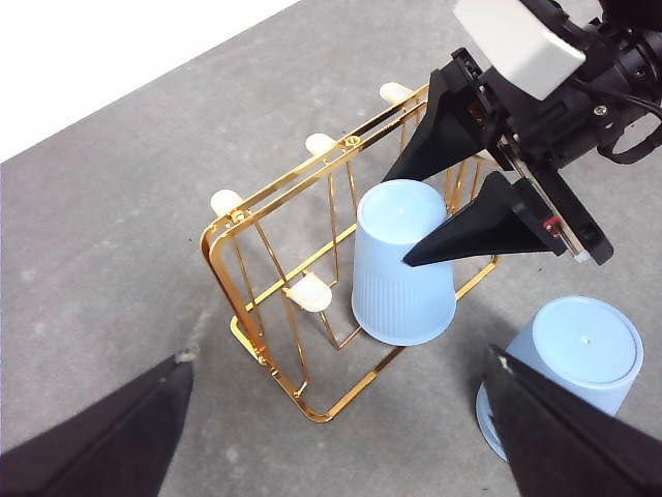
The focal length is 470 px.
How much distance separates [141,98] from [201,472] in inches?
19.70

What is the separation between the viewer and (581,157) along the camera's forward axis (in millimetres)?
511

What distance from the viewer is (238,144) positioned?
57.2cm

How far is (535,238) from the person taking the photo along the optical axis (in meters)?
0.244

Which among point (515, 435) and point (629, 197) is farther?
point (629, 197)

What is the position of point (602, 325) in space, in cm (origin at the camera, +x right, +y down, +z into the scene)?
(14.1, 4.1, 25.3)

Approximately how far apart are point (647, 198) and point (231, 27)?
23.57 inches

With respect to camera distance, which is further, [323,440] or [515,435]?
[323,440]

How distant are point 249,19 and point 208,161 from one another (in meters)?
0.301

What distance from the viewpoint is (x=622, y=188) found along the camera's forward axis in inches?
18.93

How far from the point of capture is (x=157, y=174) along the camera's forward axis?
1.813 ft

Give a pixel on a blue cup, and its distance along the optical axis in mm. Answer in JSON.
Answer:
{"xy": [400, 279], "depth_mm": 298}

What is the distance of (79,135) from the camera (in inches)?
23.96

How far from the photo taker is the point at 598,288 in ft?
1.368

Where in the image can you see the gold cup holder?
[271, 196]

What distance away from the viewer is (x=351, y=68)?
0.646m

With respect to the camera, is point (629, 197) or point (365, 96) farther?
point (365, 96)

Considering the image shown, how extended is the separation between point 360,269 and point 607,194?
1.014 ft

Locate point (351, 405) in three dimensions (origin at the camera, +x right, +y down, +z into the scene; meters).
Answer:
(0.010, 0.125, 0.375)
